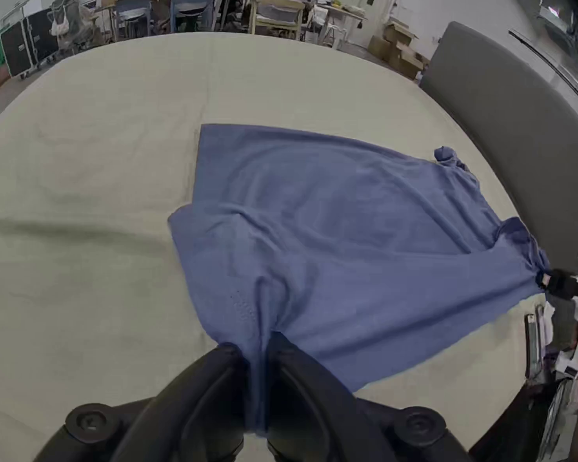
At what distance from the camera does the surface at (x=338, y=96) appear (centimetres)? 51.1 centimetres.
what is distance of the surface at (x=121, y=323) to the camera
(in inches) 6.2 inches.
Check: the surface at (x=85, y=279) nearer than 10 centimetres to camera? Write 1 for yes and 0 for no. 0
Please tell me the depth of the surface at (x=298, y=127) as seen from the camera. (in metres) 0.380 metres.
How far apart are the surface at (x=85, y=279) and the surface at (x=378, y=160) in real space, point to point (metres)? 0.418 metres.
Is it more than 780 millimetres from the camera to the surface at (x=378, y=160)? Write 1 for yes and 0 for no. 0
